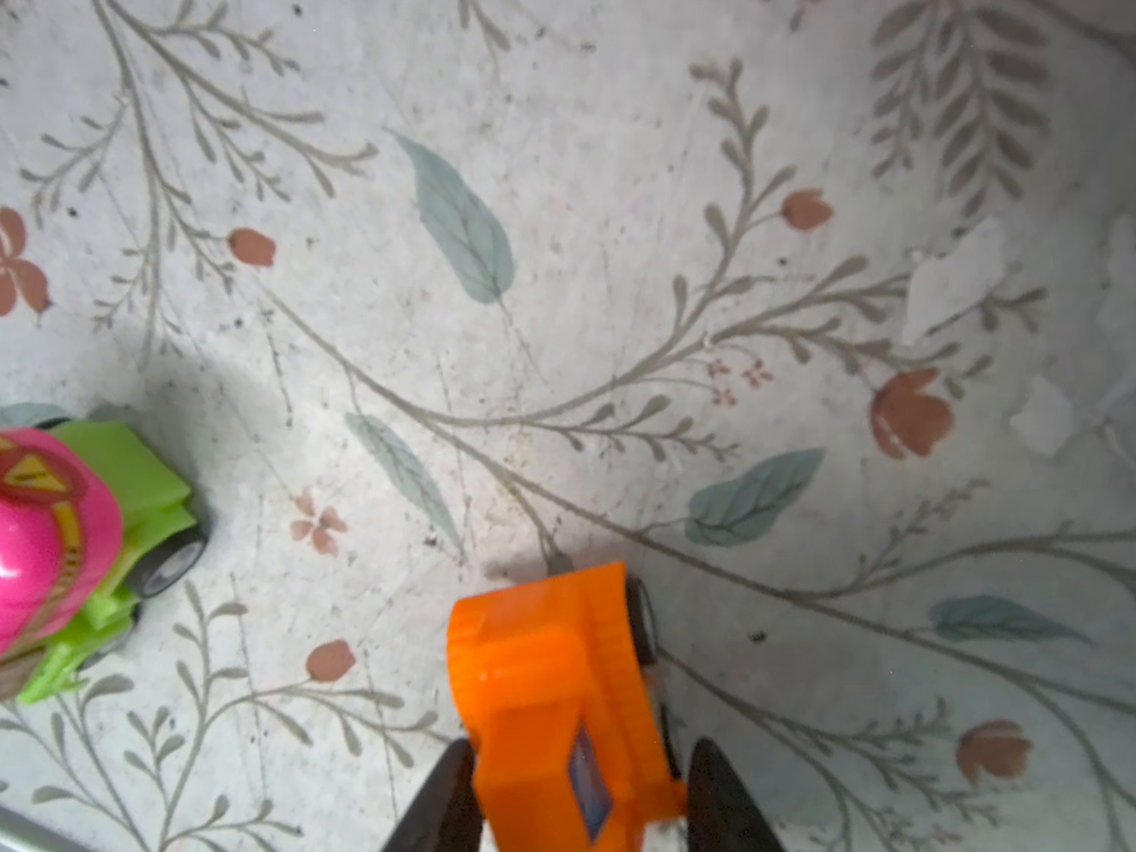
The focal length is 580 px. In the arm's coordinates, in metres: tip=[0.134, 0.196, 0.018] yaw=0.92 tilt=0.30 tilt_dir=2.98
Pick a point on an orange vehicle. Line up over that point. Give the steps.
Orange vehicle: at (553, 649)
Spot straight below the gripper: (586, 720)
Gap right in the image: about -0.001 m
Gap up in the image: about 0.027 m
Image right, in the arm's axes = (cos(yaw), sin(yaw)) = (cos(0.92), sin(0.92)) = (0.606, 0.796)
Image up, in the arm's axes = (-sin(yaw), cos(yaw)) = (-0.796, 0.606)
Move = gap right * image right + gap up * image up = -0.001 * (0.606, 0.796) + 0.027 * (-0.796, 0.606) = (-0.022, 0.016) m
Target = tip + move = (0.134, 0.196) + (-0.022, 0.016) = (0.112, 0.212) m
Distance to move = sqrt((-0.022)^2 + 0.016^2) = 0.027 m
Already lined up (within 0.02 m)? 0.027 >= 0.02, so no
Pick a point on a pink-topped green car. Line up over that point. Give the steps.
Pink-topped green car: at (15, 534)
Spot straight below the gripper: (586, 720)
Gap right in the image: about -0.073 m
Gap up in the image: about 0.041 m
Image right, in the arm's axes = (cos(yaw), sin(yaw)) = (cos(0.92), sin(0.92)) = (0.606, 0.796)
Image up, in the arm's axes = (-sin(yaw), cos(yaw)) = (-0.796, 0.606)
Move = gap right * image right + gap up * image up = -0.073 * (0.606, 0.796) + 0.041 * (-0.796, 0.606) = (-0.077, -0.033) m
Target = tip + move = (0.134, 0.196) + (-0.077, -0.033) = (0.057, 0.163) m
Distance to move = sqrt((-0.077)^2 + (-0.033)^2) = 0.084 m
Already lined up (within 0.02 m)? 0.084 >= 0.02, so no
